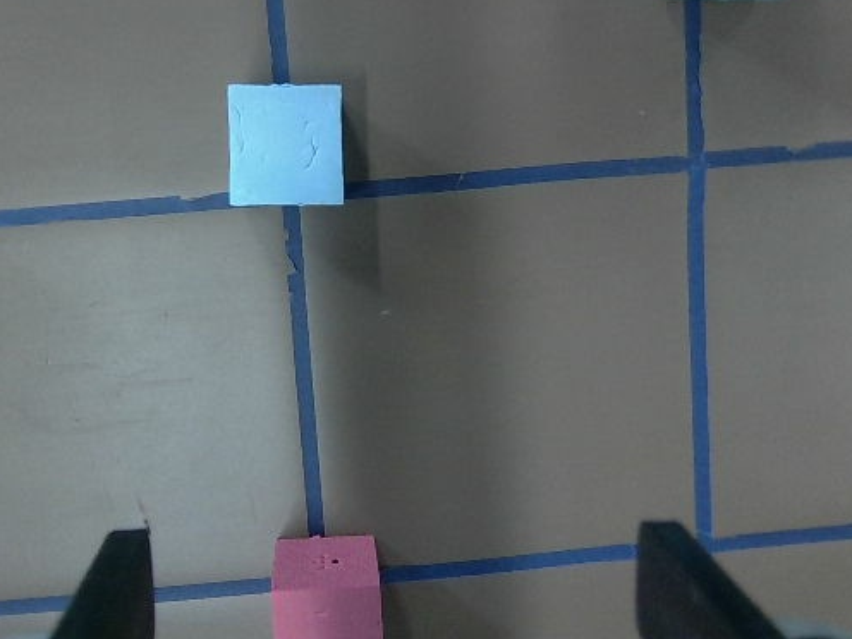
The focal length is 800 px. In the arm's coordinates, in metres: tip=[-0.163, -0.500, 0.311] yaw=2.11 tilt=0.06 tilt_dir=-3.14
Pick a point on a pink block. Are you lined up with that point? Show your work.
Pink block: at (328, 624)
Going straight down, the gripper lands at: (337, 319)
Error right in the image ≈ -0.010 m
Error up in the image ≈ -0.159 m
Image right, in the arm's axes = (cos(yaw), sin(yaw)) = (cos(2.11), sin(2.11)) = (-0.513, 0.858)
Image up, in the arm's axes = (-sin(yaw), cos(yaw)) = (-0.858, -0.513)
Move = error right * image right + error up * image up = -0.010 * (-0.513, 0.858) + (-0.159) * (-0.858, -0.513) = (0.142, 0.073) m
Goal = tip + move = (-0.163, -0.500) + (0.142, 0.073) = (-0.021, -0.427) m
Length of the move = sqrt(0.142^2 + 0.073^2) = 0.160 m
Lined up (within 0.02 m)? 0.160 >= 0.02, so no
